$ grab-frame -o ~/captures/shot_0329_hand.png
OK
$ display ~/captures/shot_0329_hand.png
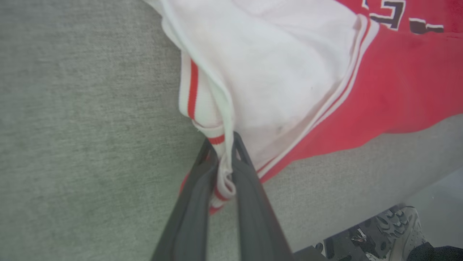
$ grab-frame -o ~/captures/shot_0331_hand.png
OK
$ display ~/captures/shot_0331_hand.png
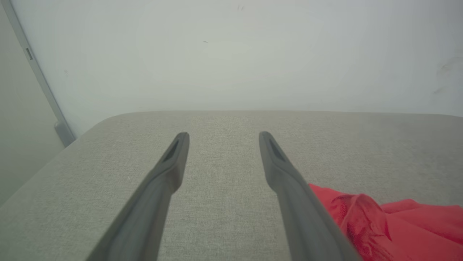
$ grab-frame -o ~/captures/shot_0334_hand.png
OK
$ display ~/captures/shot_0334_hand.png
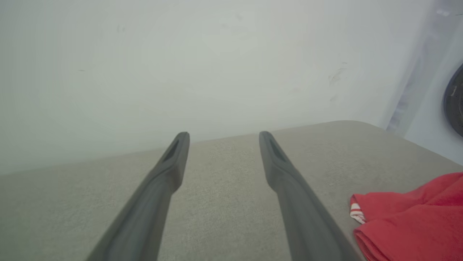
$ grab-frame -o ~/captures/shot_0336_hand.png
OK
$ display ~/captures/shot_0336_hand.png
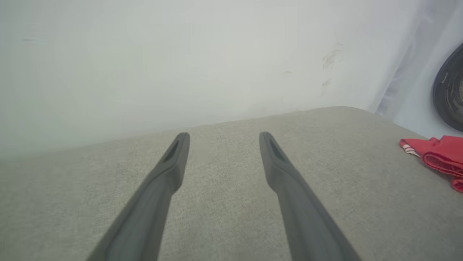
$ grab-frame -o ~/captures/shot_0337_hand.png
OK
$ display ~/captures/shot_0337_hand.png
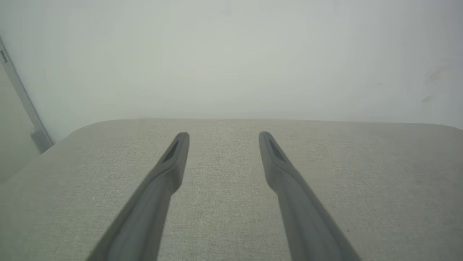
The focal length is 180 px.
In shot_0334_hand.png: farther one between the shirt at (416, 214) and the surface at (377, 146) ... surface at (377, 146)
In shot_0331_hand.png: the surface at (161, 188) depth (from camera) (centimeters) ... 6.8
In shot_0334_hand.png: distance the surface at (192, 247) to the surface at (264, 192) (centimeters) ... 13.2
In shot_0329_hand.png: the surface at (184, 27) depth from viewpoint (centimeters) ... 9.3
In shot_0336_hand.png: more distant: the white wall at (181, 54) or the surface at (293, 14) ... surface at (293, 14)
